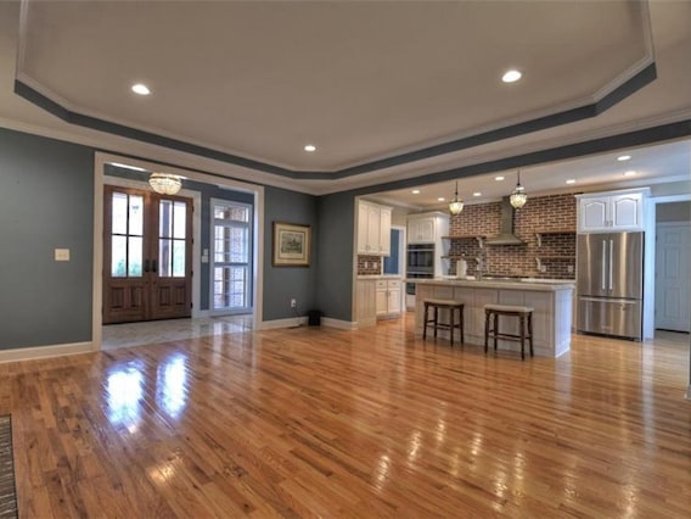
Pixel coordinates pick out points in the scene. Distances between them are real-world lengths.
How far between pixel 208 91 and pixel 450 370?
3765 mm

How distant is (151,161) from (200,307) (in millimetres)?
3532

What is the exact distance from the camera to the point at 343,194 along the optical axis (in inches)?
264

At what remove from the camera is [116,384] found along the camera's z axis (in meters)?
3.19

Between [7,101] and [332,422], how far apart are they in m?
4.12

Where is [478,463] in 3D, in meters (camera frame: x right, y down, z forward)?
(0.77, 1.19, 2.11)

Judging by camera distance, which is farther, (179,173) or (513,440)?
(179,173)

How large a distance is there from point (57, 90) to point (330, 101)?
262cm

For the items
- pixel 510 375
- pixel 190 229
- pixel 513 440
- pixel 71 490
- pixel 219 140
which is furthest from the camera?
pixel 190 229

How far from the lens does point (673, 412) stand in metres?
2.98

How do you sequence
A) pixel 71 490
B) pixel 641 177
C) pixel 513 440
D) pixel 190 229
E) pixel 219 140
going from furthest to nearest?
1. pixel 190 229
2. pixel 641 177
3. pixel 219 140
4. pixel 513 440
5. pixel 71 490

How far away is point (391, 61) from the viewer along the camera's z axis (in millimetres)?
2793

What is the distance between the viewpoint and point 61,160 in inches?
158

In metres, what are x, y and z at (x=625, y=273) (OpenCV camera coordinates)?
(4.63, 0.23, 6.09)

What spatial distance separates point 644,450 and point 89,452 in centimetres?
342

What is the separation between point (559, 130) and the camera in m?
3.81

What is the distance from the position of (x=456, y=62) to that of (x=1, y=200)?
15.5 ft

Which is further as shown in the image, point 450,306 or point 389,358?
point 450,306

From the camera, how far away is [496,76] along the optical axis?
303 cm

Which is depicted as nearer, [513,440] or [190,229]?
[513,440]

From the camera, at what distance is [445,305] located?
208 inches

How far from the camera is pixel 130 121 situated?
13.2 feet

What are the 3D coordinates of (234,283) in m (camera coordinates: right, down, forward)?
(-2.58, 0.55, 8.07)
